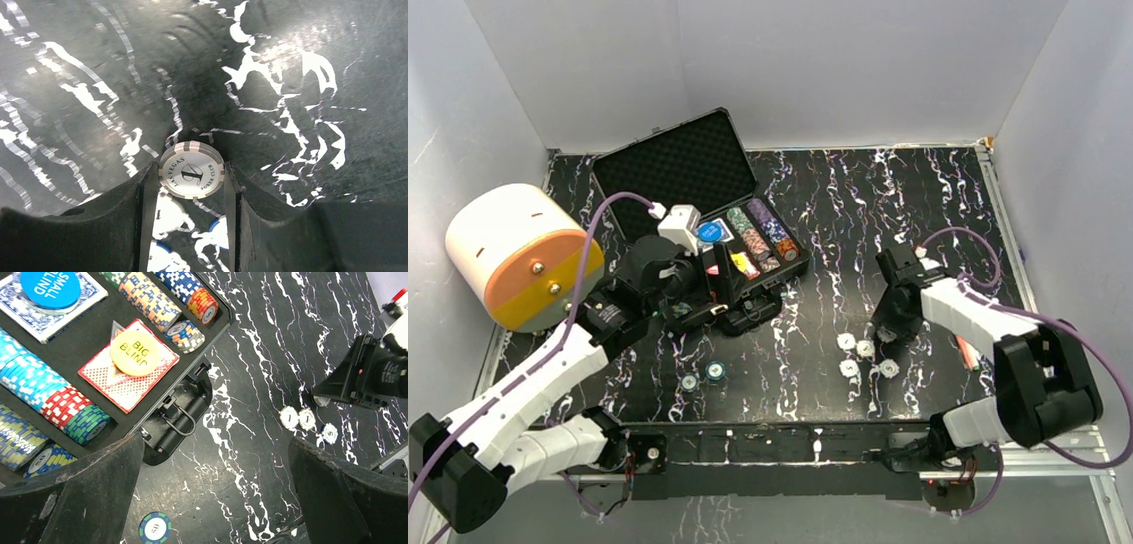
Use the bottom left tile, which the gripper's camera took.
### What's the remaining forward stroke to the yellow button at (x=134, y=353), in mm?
about 128 mm

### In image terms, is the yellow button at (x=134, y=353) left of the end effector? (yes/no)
yes

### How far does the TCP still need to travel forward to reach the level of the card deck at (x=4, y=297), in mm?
about 150 mm

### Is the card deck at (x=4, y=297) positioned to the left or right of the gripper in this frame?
left

